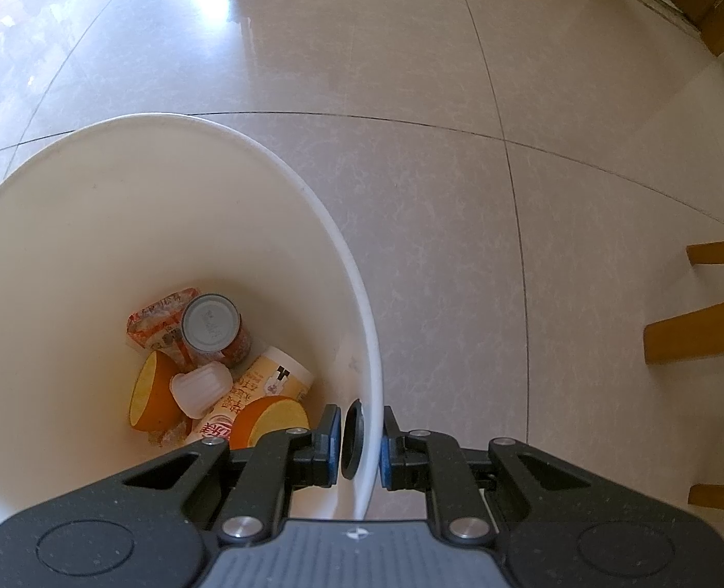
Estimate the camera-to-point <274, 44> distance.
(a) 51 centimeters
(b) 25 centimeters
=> a
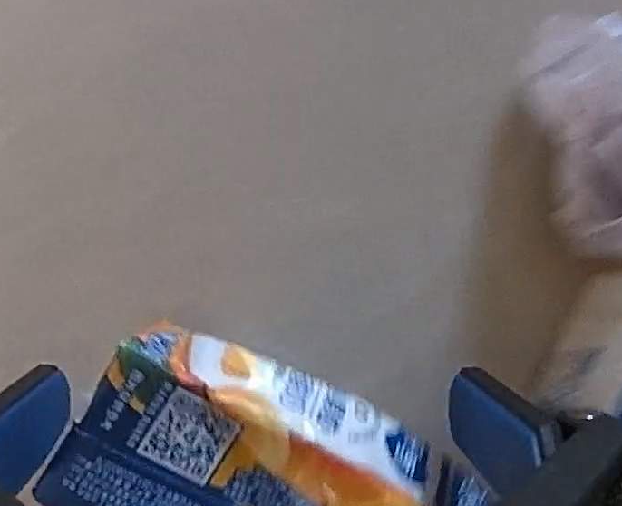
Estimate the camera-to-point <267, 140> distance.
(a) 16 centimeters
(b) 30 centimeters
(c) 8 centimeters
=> a
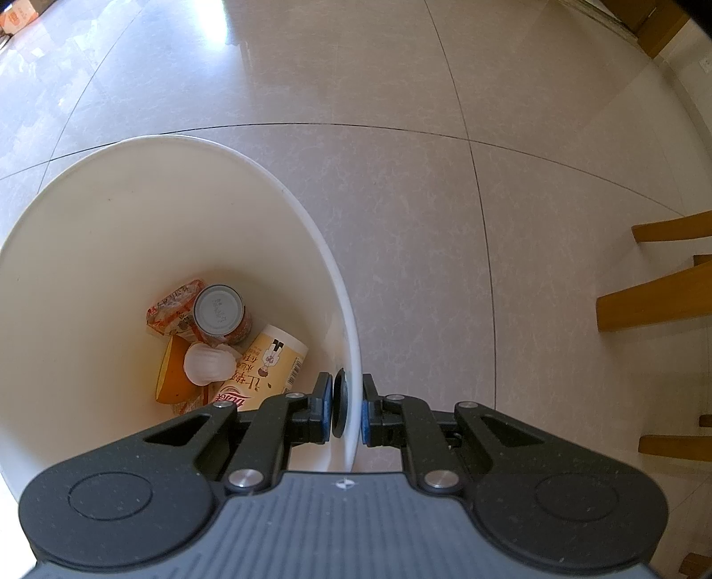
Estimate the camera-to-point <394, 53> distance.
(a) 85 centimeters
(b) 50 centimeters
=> b
